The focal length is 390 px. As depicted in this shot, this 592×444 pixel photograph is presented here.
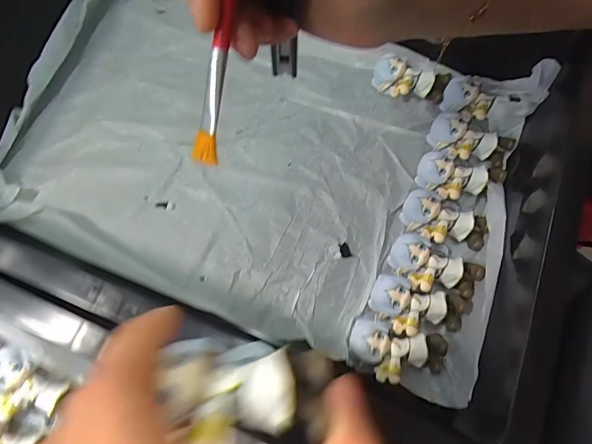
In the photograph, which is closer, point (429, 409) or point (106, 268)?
point (429, 409)

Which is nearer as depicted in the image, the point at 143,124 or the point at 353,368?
the point at 353,368

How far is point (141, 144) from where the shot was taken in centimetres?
33.1

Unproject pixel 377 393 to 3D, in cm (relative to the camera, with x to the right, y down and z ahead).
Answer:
(5.6, 11.7, 26.4)

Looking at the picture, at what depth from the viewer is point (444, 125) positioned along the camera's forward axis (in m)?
0.308

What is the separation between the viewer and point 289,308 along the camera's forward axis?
0.285 metres

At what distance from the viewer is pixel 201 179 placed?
1.063 ft

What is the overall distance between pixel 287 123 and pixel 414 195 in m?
0.127

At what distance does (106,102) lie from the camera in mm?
348

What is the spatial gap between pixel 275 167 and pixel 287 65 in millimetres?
119

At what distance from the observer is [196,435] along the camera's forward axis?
10.5 centimetres

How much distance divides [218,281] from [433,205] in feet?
0.561

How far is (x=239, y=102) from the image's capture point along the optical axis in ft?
1.126

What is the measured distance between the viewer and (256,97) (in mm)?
344

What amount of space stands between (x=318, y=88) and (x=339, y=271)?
0.165m

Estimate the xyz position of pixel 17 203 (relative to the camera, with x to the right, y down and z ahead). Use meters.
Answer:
(-0.218, -0.015, 0.303)

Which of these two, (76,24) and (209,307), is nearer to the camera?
(209,307)

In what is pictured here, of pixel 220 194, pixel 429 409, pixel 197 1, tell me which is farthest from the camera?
pixel 220 194

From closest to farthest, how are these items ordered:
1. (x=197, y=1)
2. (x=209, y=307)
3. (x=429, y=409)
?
(x=197, y=1) → (x=429, y=409) → (x=209, y=307)

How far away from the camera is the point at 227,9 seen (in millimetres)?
137

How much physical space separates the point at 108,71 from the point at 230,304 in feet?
0.807

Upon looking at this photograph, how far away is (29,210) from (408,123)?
0.314 m

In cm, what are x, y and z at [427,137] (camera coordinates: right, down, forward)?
(11.1, -7.1, 32.5)
